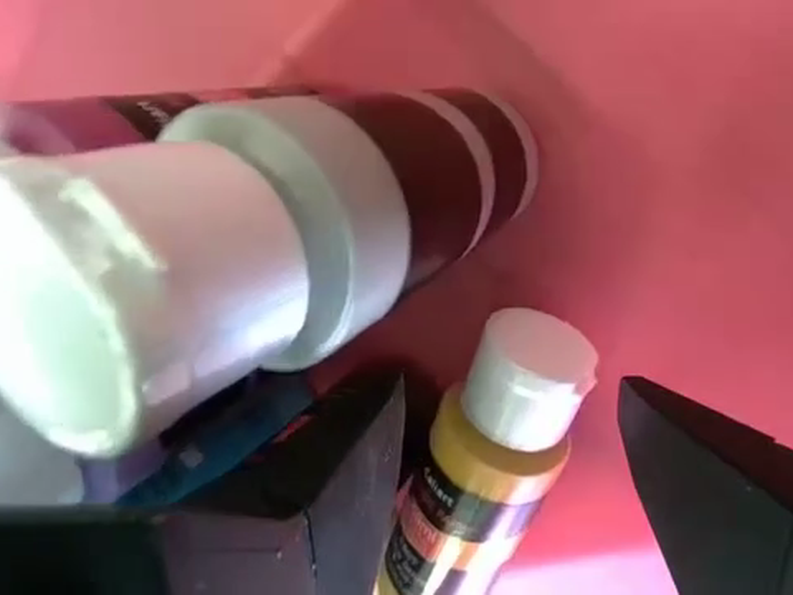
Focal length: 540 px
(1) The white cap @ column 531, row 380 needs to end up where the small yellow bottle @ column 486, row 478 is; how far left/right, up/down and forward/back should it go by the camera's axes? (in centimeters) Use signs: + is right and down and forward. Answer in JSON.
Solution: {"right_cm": -0.8, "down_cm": 2.1, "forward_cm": 0.7}
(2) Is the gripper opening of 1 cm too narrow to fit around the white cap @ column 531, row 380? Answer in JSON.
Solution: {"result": true}
